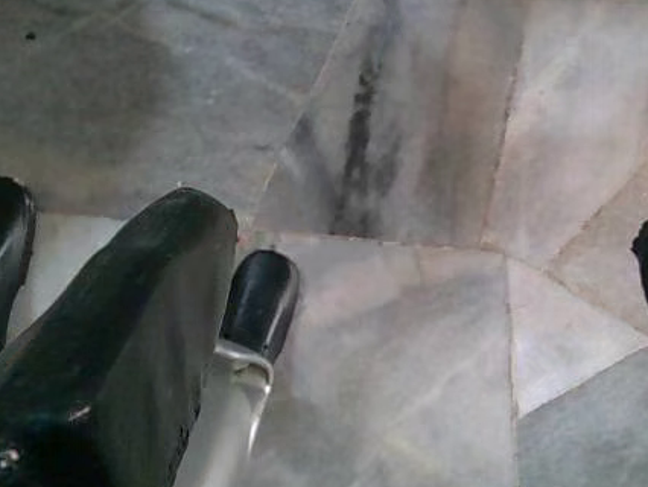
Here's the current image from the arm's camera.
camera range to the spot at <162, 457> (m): 0.077
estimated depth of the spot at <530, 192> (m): 0.642
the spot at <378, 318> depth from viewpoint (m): 0.651
